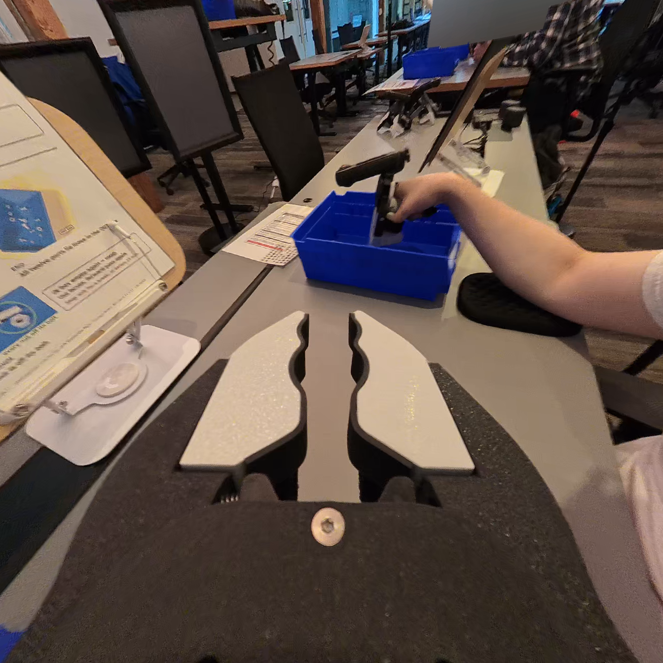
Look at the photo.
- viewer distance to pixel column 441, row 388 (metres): 0.08
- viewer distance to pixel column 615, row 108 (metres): 1.38
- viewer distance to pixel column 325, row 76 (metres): 4.12
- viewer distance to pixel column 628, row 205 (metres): 1.96
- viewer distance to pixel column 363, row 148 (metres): 1.25
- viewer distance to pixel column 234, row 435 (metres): 0.07
